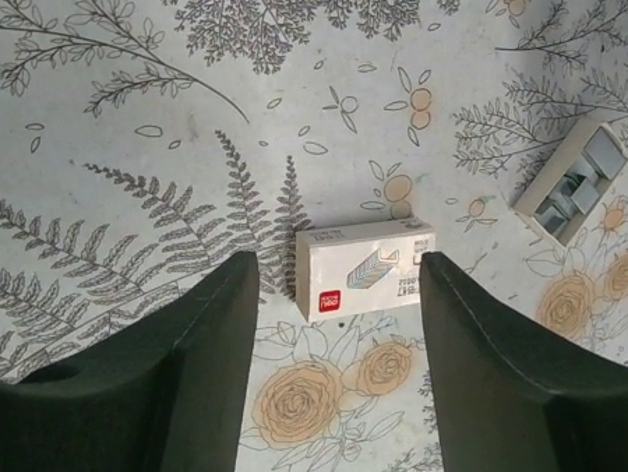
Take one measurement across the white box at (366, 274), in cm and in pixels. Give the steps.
True span ≈ 3.3 cm
Edge pixels: (361, 225), (371, 310)
Span in the image = √((371 − 361)² + (310 − 225)²) = 86 px
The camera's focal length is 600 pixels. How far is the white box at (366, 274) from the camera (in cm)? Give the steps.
Distance from the camera = focal length × true span / span in the image = 600 × 3.3 / 86 = 23.0 cm
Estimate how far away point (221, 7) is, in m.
0.197
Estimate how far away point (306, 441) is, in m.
0.257
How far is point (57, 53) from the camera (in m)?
0.180
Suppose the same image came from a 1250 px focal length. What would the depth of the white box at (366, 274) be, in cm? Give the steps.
Distance from the camera = focal length × true span / span in the image = 1250 × 3.3 / 86 = 48.0 cm
